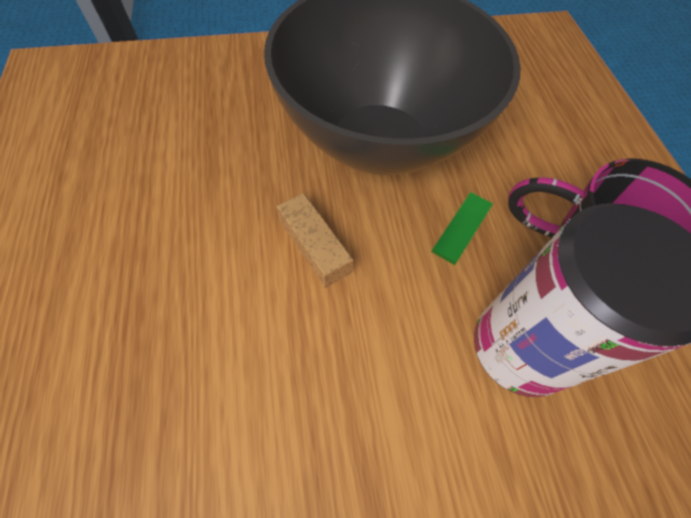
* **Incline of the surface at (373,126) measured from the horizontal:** 0°
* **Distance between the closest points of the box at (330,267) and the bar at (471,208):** 63 mm
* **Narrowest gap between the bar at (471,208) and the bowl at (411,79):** 37 mm
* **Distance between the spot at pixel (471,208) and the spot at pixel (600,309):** 173 mm
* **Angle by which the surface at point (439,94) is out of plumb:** 37°
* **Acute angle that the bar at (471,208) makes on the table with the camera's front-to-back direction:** 31°
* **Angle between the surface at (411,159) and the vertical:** 19°
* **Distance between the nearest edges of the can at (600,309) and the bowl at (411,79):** 85 mm
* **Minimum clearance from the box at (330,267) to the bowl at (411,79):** 33 mm
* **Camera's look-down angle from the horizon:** 62°
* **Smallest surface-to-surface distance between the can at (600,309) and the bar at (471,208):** 39 mm
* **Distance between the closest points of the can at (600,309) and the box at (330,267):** 93 mm
